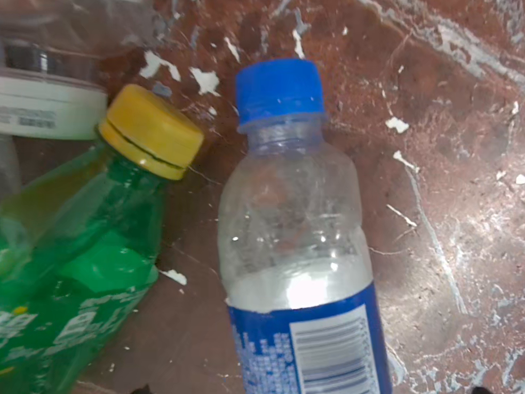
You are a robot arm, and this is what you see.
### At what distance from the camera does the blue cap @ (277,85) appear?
The camera is 11 centimetres from the blue cap @ (277,85).

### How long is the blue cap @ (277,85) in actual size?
My estimate is 3 centimetres.

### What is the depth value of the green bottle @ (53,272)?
The camera is 11 centimetres from the green bottle @ (53,272).

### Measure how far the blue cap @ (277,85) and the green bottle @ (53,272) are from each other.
Looks like 9 centimetres.

